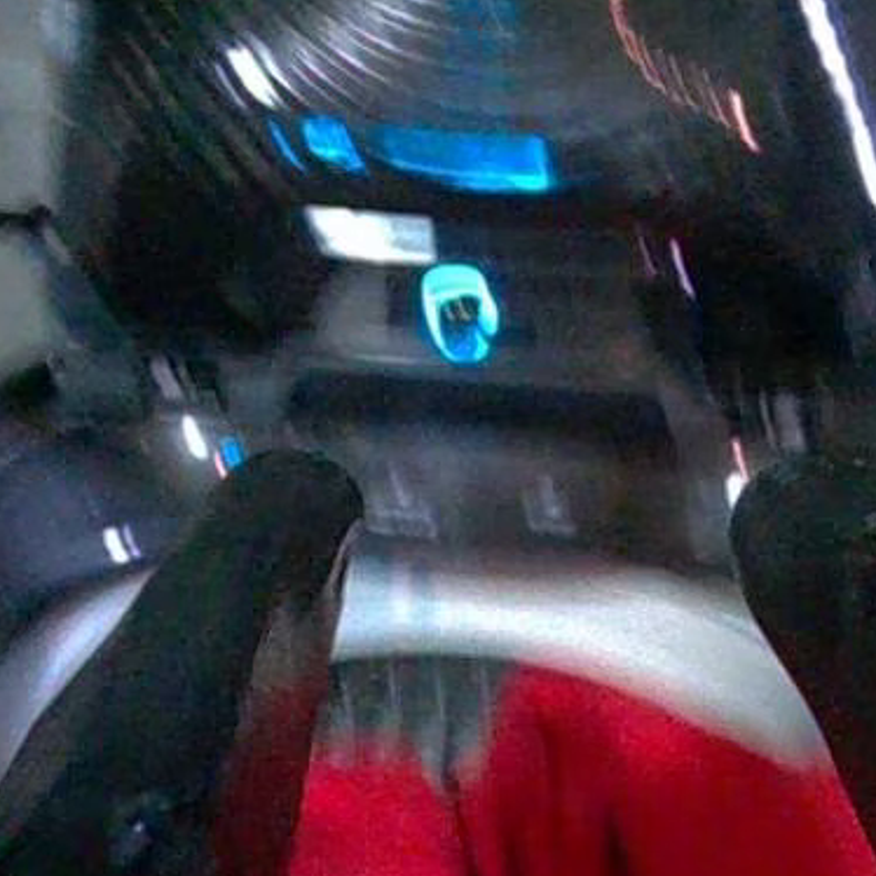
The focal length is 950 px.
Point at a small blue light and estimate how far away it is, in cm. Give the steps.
Position in the image: (324, 132)
Opposite edges: (317, 115), (341, 168)
Size in the image = sqrt((341 - 317)^2 + (168 - 115)^2) = 58 px
True size ≈ 2.9 cm
Distance = focal length * true size / size in the image = 950 * 2.9 / 58 = 47.5 cm
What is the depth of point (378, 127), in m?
0.484
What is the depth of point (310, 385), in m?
0.533
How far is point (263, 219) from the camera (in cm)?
50.4
